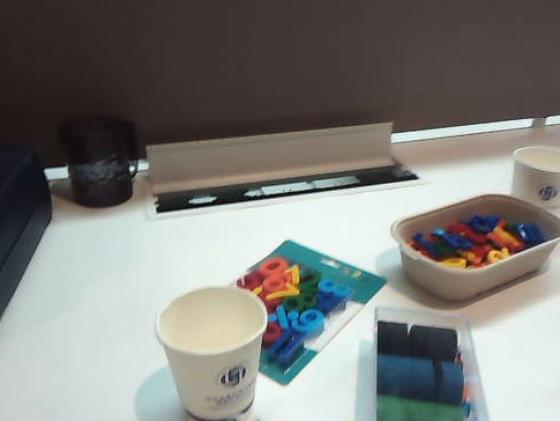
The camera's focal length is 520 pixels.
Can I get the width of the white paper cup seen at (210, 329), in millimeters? Best guess: 65 mm.
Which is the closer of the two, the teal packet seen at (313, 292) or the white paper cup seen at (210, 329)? The closer one is the white paper cup.
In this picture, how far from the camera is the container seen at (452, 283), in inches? Roughly 19.2 in.
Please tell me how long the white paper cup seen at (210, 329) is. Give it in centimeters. It comes to about 9.3 cm.
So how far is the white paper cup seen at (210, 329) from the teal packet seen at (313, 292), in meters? About 0.134 m apart.
